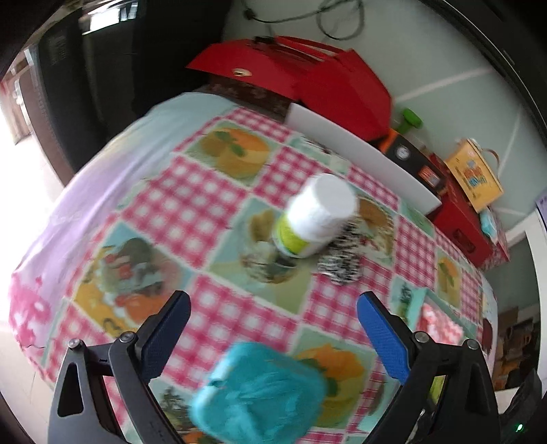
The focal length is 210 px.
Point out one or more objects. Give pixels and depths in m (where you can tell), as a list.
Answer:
- black-and-white spotted soft ball (341, 266): 0.240 m
- white bottle (312, 218): 0.183 m
- teal toy case (257, 392): 0.107 m
- yellow carry box (475, 174)
- white board (362, 143): 0.375 m

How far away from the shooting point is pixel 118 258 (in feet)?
0.614

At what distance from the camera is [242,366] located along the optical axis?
0.378 feet

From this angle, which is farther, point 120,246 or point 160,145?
point 160,145

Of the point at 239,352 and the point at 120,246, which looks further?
the point at 120,246

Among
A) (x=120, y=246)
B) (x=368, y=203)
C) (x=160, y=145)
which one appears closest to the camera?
(x=120, y=246)

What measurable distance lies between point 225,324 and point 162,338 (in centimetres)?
13.6

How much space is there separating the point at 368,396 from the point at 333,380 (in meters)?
0.065

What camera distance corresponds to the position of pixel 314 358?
0.671ft

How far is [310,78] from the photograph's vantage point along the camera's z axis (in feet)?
1.070

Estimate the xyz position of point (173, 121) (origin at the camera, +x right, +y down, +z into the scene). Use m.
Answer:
(-0.174, -0.200, 0.299)

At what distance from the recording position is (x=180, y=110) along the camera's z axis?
31.7cm

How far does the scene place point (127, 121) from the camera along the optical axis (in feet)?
1.652

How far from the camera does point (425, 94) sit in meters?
0.409

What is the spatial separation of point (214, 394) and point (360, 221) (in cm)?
30.0

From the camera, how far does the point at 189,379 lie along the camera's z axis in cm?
16.3

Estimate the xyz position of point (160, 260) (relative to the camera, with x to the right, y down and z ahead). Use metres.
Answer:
(-0.122, 0.028, 0.205)

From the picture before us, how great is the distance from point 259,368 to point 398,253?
295mm
